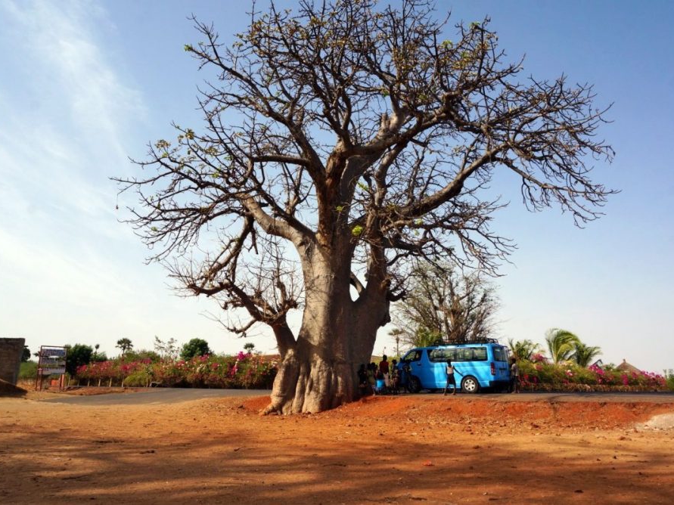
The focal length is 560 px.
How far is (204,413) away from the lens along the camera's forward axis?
15.7 meters

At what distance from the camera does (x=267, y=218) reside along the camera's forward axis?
1634 centimetres

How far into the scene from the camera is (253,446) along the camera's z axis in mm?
9717

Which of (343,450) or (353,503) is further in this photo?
(343,450)

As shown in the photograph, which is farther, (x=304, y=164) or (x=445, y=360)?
(x=445, y=360)

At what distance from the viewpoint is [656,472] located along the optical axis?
6834mm

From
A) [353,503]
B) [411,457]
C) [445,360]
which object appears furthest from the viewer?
[445,360]

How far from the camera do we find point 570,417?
1176 cm

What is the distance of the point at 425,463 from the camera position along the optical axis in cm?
792

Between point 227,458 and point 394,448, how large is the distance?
109 inches

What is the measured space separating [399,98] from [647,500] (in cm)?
1108

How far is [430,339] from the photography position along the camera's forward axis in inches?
1269

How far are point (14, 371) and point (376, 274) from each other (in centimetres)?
1956

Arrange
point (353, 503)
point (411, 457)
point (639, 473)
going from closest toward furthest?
point (353, 503), point (639, 473), point (411, 457)

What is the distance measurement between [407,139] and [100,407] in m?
13.0

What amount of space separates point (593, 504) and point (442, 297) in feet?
93.2

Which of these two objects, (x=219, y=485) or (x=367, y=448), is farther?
(x=367, y=448)

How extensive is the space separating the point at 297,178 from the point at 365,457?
10595 mm

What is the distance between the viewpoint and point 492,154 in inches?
584

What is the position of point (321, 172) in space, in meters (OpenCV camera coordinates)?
(-0.42, -2.21, 15.42)

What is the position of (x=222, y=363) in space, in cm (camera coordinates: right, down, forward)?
(-598, 580, 2926)

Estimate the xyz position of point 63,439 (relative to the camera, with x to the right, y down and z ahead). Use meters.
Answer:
(-5.01, 3.43, 10.27)

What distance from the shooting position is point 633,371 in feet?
107
